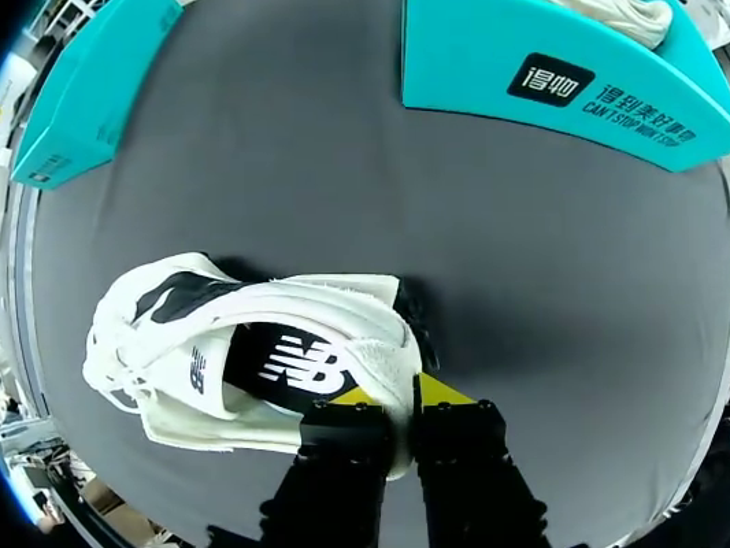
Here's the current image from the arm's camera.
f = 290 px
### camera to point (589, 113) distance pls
Maybe 6.3in.

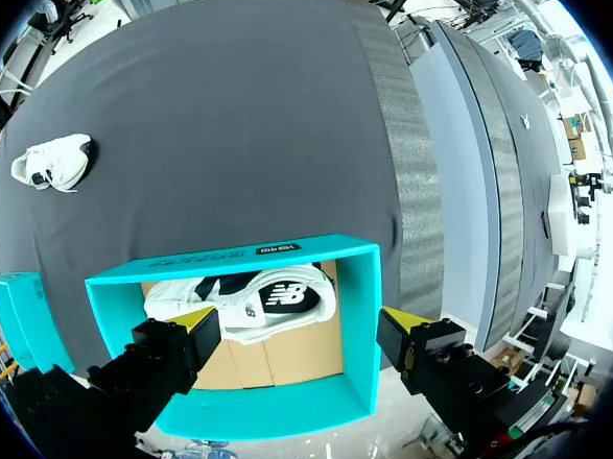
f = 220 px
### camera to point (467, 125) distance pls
Maybe 21.1in.

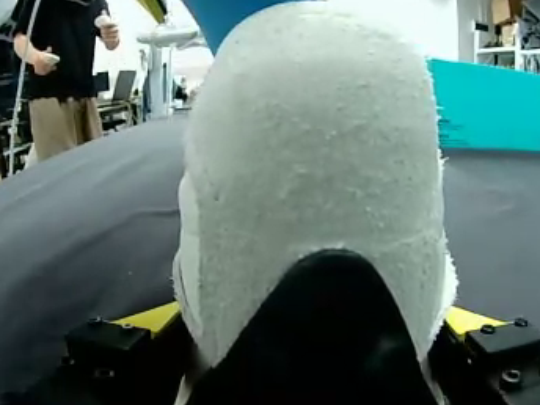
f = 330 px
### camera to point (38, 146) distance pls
Maybe 48.1in.

